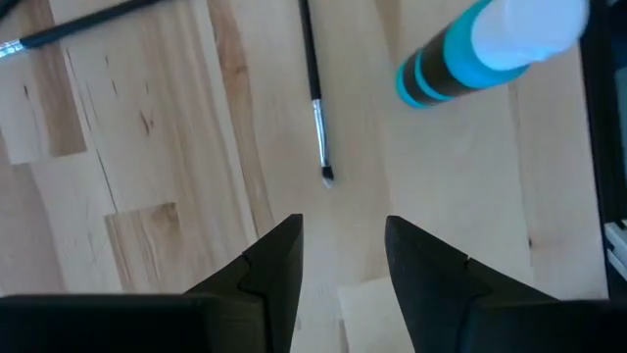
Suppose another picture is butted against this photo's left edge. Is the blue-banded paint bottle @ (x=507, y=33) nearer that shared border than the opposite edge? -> no
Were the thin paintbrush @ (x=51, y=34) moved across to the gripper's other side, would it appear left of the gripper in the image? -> no
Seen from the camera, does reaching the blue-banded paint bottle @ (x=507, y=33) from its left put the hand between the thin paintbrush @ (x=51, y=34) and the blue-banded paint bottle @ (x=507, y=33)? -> yes
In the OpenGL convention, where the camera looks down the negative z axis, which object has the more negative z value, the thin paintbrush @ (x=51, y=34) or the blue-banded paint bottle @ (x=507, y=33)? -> the thin paintbrush
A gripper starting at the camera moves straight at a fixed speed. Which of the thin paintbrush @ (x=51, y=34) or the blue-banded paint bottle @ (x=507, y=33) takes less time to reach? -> the blue-banded paint bottle
